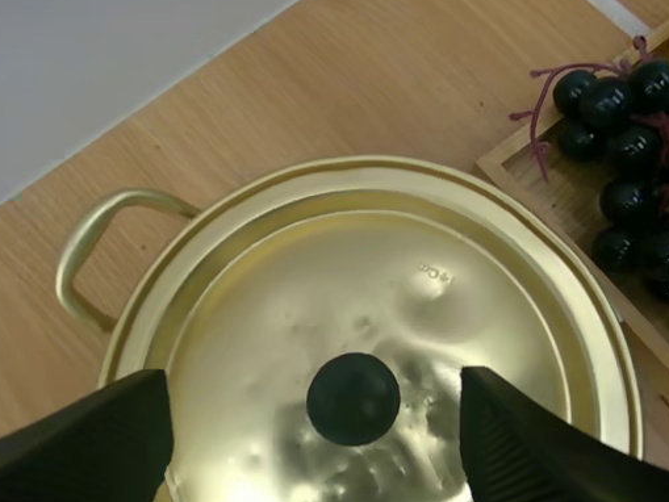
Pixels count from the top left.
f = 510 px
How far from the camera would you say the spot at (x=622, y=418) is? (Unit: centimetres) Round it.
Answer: 15 cm
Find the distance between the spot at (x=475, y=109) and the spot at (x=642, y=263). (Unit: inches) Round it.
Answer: 5 in
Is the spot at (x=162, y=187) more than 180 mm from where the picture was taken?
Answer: yes
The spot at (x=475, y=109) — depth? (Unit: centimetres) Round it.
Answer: 27 cm
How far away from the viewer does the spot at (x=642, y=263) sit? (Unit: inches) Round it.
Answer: 8 in
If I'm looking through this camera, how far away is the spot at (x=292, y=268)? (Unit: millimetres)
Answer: 181 mm
